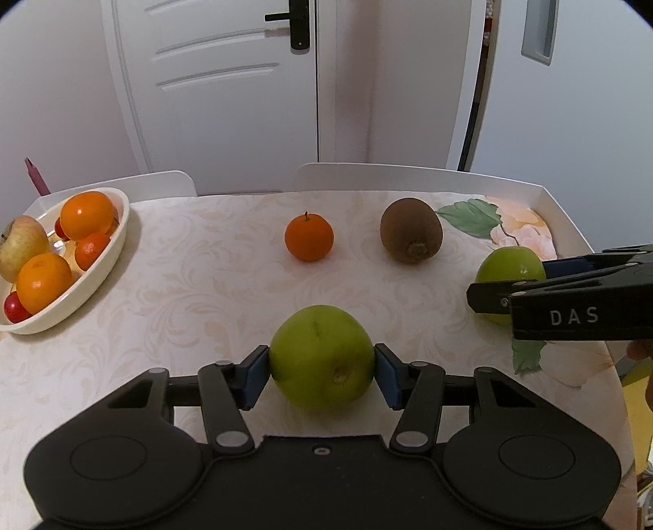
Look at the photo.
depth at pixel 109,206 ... 24.0 centimeters
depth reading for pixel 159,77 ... 83.4 centimeters
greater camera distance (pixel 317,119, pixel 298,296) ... pixel 317,119
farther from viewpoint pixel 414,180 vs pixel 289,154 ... pixel 289,154
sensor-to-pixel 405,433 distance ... 6.3 centimeters
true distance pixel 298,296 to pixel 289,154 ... 105.6 centimeters
